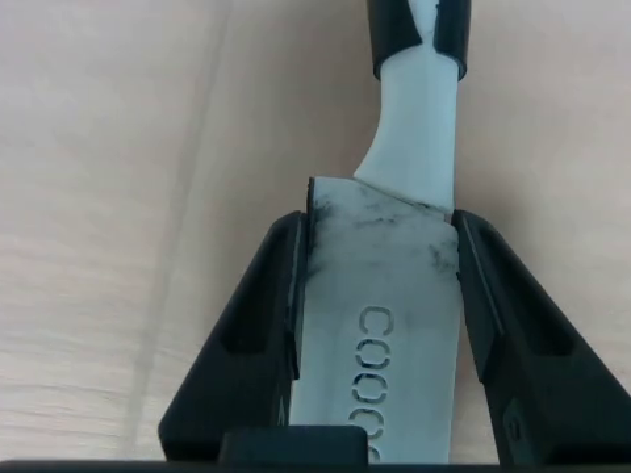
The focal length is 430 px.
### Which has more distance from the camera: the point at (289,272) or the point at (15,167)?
That's the point at (15,167).

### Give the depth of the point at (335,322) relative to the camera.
Its depth is about 12.3 cm.

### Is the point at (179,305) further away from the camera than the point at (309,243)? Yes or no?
yes

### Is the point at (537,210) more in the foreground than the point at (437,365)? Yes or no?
no

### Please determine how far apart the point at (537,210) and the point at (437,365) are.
I get 7.1 cm.

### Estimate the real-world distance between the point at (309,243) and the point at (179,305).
Roughly 5.7 cm in a straight line.

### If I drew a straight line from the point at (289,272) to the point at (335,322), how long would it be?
About 2.5 cm.

